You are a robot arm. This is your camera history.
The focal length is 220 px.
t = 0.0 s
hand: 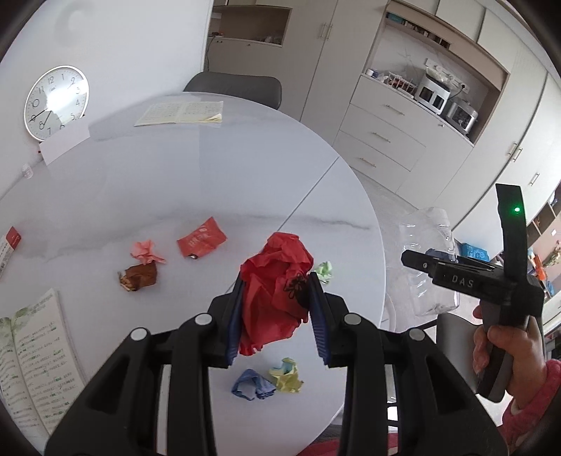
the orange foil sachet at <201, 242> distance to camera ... 0.323 m
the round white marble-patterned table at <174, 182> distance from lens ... 0.414 m
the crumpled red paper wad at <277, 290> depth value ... 0.105 m
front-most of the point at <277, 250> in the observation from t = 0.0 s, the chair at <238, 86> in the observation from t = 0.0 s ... The point at <277, 250> in the observation from t = 0.0 s
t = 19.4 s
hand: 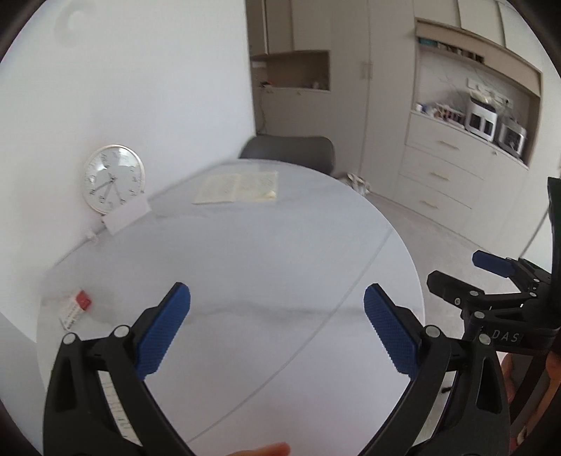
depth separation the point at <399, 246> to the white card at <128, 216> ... 0.125 m
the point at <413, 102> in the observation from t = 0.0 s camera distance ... 1.301 m
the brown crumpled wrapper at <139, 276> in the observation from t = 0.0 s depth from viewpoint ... 0.262 m
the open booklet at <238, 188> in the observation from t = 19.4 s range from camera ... 0.804 m
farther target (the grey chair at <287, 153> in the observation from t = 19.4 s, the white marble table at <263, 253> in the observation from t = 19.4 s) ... The grey chair
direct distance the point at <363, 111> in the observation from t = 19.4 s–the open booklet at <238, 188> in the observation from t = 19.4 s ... 1.535 m
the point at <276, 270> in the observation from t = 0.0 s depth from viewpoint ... 0.111 m
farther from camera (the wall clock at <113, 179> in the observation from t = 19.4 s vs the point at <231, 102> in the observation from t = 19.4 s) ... The point at <231, 102> in the observation from t = 19.4 s
